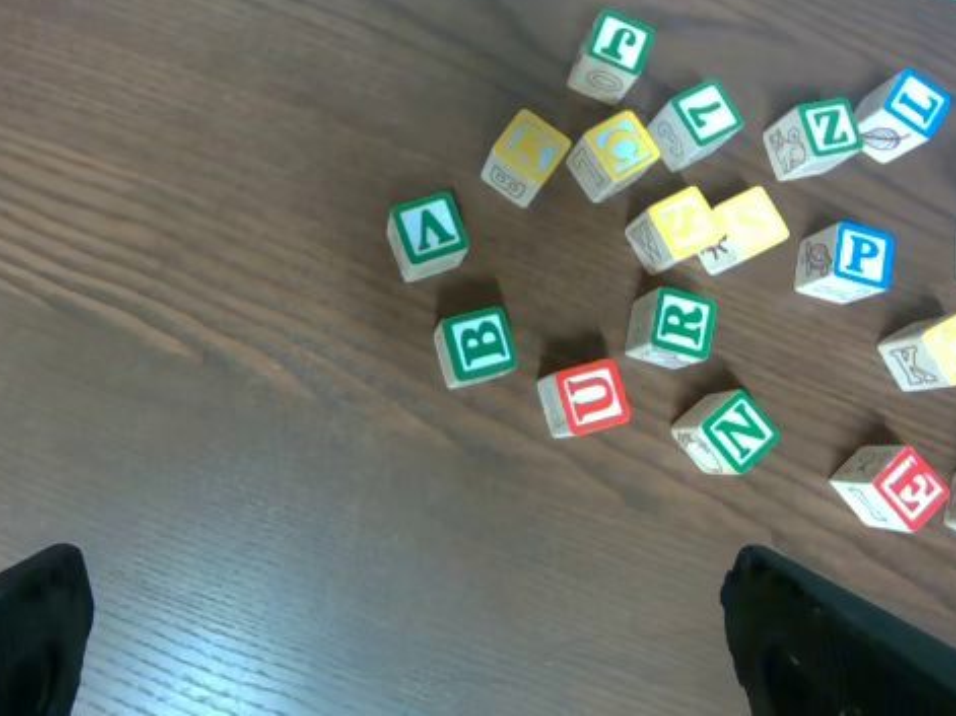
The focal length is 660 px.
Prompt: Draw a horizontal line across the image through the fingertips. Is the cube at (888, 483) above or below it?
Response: above

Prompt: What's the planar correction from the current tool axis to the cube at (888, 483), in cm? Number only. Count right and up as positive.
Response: [23, -12]

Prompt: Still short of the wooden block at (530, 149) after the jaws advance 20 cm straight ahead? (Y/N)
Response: Y

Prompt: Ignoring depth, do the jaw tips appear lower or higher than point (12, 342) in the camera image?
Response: lower

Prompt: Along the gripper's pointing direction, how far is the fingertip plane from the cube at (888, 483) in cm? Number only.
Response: 18

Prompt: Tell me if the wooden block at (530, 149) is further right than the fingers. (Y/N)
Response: Y

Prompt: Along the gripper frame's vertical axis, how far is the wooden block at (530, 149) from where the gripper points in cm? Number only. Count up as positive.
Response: 2

